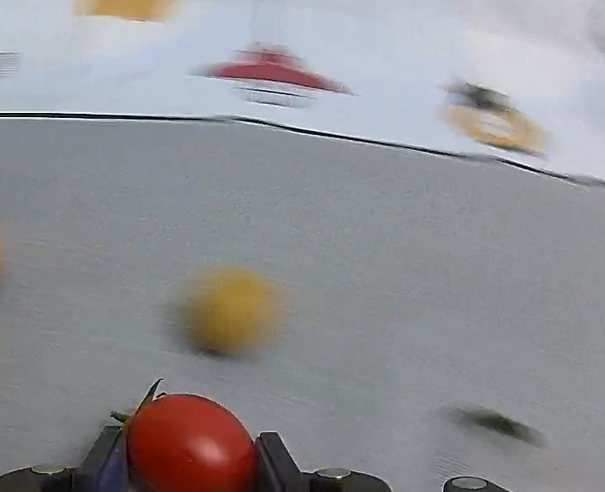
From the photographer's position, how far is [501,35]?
0.440m

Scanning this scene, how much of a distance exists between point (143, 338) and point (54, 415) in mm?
41

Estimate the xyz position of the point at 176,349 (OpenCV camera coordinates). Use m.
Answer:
(-0.040, 0.033, 0.192)

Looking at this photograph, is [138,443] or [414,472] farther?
[414,472]

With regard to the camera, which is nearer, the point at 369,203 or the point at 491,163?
the point at 369,203

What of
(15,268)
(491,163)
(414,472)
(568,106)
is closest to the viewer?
(414,472)

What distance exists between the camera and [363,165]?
29.8 centimetres

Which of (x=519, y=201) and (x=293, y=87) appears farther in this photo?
(x=293, y=87)

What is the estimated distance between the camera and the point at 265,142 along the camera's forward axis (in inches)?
11.74

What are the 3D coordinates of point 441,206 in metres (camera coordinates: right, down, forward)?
(0.065, -0.019, 0.283)

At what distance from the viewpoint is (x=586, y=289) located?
0.257 metres

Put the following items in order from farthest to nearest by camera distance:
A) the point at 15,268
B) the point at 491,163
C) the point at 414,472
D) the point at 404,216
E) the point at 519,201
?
the point at 491,163 → the point at 519,201 → the point at 404,216 → the point at 15,268 → the point at 414,472

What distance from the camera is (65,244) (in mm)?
220

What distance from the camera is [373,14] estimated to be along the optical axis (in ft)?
1.375

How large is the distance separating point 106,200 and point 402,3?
0.292 m

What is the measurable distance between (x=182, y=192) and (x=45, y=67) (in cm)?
14.6

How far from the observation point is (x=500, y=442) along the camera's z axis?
185 mm

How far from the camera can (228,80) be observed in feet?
1.125

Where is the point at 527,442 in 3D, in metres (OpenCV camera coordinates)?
(0.077, 0.062, 0.186)

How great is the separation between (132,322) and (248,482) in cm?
8.7

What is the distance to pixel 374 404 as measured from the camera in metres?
0.189

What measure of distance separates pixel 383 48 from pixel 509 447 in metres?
0.294

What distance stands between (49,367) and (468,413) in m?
0.136
